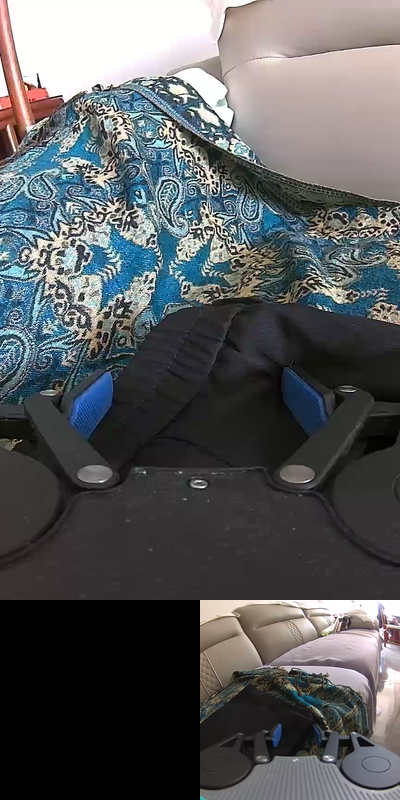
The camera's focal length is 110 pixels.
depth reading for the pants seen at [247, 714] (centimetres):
19.6
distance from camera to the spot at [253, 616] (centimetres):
57.1
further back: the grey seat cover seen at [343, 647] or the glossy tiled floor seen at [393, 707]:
glossy tiled floor
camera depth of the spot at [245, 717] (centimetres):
19.0
